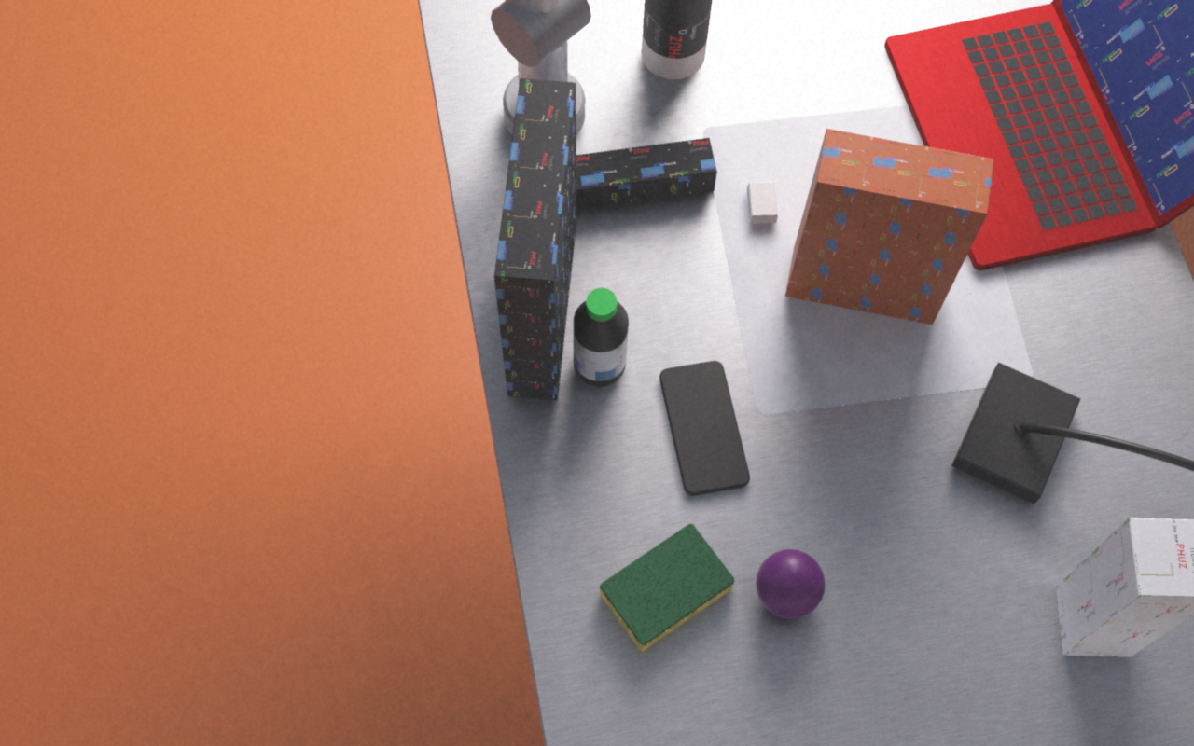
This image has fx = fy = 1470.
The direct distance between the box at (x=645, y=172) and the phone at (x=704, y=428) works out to 0.29 m.
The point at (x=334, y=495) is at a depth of 2.17 m.
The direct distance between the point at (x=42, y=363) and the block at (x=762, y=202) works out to 1.23 m.
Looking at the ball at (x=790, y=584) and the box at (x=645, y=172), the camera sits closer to the ball.
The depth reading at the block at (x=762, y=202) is 1.62 m.
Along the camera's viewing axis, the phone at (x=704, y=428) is 1.52 m out.
